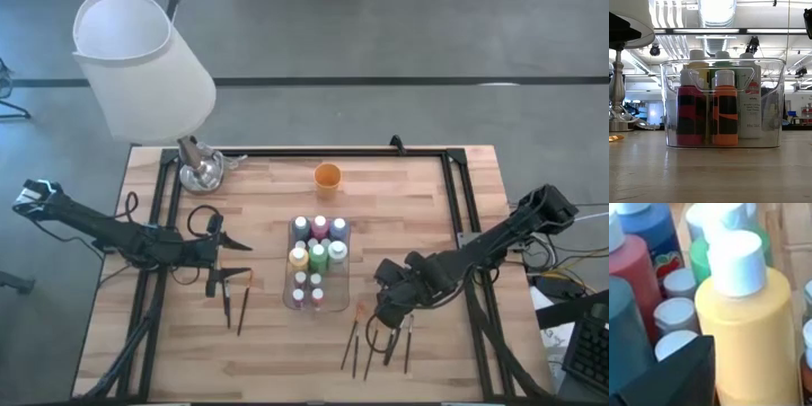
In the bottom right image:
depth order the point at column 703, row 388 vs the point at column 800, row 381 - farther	point at column 800, row 381
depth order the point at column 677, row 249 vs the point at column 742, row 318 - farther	point at column 677, row 249
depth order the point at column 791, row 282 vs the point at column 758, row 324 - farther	point at column 791, row 282
